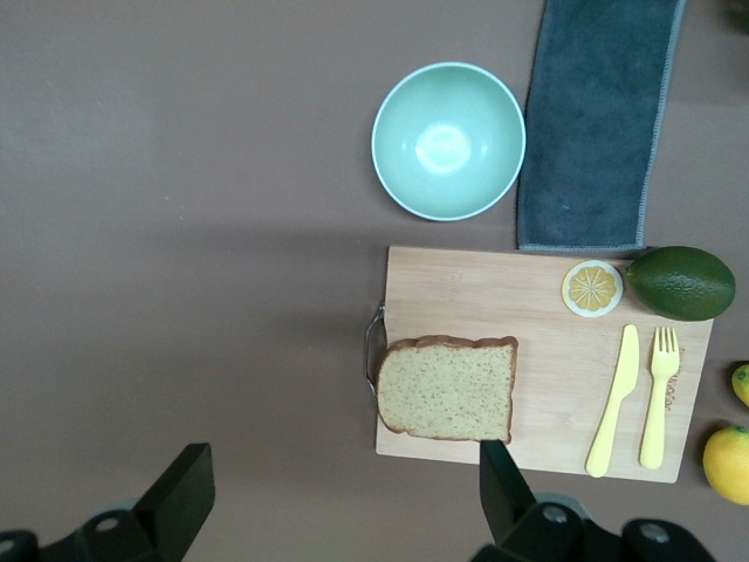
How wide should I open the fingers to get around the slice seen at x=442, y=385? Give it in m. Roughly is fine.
Probably around 0.14m.
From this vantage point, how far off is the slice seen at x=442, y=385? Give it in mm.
Close to 467mm.
